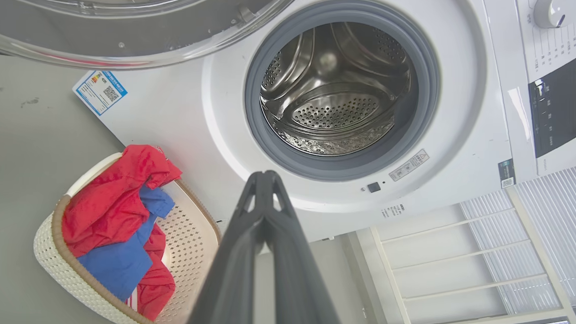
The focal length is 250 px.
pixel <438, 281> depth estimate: 1909 millimetres
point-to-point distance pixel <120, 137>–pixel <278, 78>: 487 millimetres
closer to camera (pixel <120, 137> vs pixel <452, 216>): pixel <120, 137>
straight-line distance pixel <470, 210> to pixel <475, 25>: 1851 millimetres
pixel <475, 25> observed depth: 355 millimetres
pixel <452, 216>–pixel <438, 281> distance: 533 millimetres
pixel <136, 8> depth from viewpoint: 240 millimetres
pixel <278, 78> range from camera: 803 millimetres
